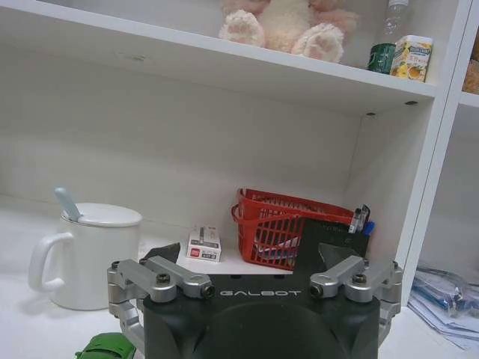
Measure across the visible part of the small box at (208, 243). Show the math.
True size ≈ 5.6 cm
Opposite edges: (189, 240), (220, 245)
Size in pixels = √((220 − 189)² + (245 − 240)²) = 31 px
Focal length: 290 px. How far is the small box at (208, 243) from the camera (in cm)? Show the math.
Distance from the camera = focal length × true size / size in pixels = 290 × 5.6 / 31 = 52.4 cm
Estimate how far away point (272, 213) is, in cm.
50.3
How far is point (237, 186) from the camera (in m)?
0.68
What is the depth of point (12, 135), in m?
0.65
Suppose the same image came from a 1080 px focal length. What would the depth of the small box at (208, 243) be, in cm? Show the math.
Distance from the camera = focal length × true size / size in pixels = 1080 × 5.6 / 31 = 195.1 cm
